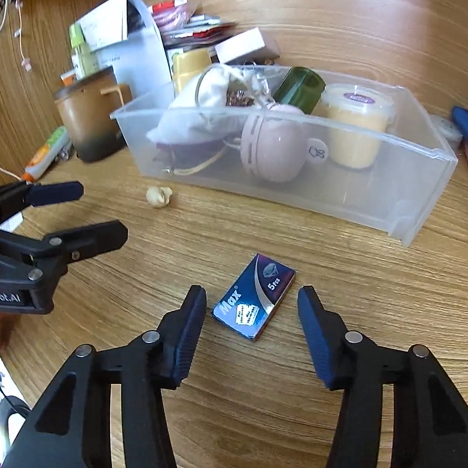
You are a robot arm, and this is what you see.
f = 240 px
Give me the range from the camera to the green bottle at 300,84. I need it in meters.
Approx. 0.184 m.
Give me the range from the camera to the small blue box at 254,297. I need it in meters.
Approx. 0.123 m.
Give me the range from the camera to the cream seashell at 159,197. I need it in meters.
Approx. 0.174 m.
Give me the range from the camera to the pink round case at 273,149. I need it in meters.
Approx. 0.138 m.
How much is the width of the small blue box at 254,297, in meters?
Approx. 0.027 m.
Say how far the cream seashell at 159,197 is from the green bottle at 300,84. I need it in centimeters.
Approx. 16.2 cm.
